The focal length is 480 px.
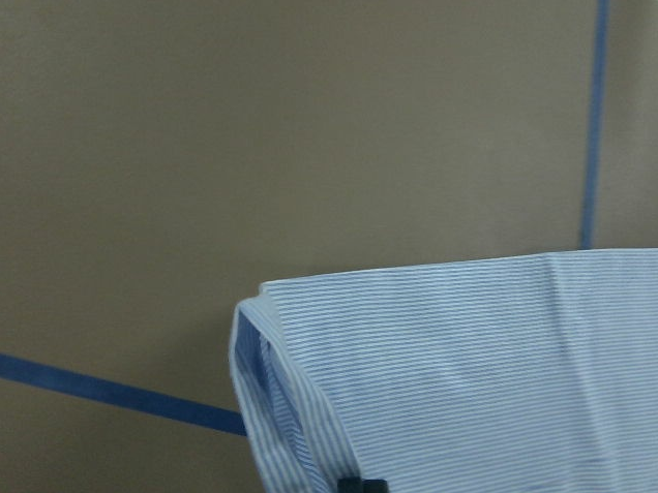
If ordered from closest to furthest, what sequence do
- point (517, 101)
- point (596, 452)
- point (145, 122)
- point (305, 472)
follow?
point (305, 472)
point (145, 122)
point (596, 452)
point (517, 101)

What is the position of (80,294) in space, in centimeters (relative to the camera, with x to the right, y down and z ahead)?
(-11.6, 2.2, 22.4)

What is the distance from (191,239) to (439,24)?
20.5cm

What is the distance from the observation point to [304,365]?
0.244 meters

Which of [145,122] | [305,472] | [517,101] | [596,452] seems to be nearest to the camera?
[305,472]

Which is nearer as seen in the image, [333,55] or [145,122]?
[145,122]

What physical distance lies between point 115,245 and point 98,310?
0.032 m

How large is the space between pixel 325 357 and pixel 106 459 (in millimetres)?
111

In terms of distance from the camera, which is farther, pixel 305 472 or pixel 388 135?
pixel 388 135

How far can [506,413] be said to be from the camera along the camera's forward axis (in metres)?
0.267

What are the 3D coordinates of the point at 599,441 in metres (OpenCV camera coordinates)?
(0.157, 0.113, 0.277)

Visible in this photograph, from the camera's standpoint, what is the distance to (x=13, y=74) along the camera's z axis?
23.4cm

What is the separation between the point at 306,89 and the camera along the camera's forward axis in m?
0.273

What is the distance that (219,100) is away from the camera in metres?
0.258

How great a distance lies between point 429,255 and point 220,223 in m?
0.119

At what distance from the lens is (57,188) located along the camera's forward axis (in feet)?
0.752

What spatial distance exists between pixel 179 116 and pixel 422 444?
0.213 m

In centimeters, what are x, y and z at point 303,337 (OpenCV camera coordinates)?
(-1.3, 4.7, 24.7)

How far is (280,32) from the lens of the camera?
10.78 inches

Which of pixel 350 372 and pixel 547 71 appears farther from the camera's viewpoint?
pixel 547 71

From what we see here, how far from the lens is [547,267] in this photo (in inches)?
11.53

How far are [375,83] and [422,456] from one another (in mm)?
210

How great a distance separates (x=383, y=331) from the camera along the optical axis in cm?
25.9
